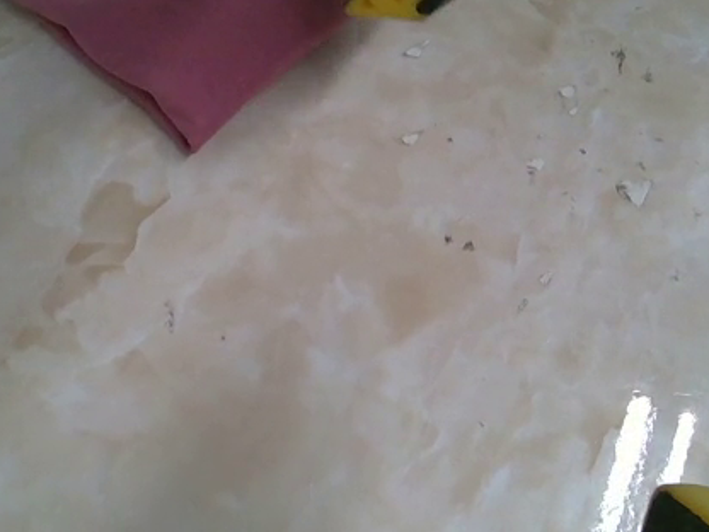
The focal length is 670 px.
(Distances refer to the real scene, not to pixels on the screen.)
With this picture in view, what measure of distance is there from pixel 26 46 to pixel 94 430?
0.581 ft

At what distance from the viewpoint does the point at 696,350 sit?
259 millimetres

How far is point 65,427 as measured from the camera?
211 mm

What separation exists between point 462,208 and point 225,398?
121mm

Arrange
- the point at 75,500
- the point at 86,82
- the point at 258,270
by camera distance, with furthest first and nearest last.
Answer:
the point at 86,82 > the point at 258,270 > the point at 75,500

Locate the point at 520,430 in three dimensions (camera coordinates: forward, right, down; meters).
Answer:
(0.234, 0.057, 0.056)

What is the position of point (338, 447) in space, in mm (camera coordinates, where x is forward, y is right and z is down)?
(222, -6, 60)

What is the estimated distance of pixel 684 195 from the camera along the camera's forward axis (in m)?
0.294

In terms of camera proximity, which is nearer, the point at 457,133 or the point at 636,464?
the point at 636,464

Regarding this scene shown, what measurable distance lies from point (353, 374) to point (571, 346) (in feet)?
0.269

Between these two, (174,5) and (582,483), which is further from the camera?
(174,5)

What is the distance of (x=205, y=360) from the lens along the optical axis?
0.752 feet

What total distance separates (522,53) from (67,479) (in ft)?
0.872

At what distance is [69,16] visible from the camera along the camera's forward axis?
29.1 cm

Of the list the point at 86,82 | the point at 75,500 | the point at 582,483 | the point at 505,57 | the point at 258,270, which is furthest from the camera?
the point at 505,57

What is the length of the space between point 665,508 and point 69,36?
0.293m

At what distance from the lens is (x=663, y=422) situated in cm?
24.3

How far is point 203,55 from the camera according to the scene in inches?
11.35

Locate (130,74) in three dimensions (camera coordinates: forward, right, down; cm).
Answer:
(27.7, -9.5, -8.1)

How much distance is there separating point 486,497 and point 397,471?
0.098ft

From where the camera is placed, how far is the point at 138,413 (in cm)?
21.7

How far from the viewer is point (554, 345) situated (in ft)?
0.824

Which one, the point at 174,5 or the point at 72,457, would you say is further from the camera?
the point at 174,5
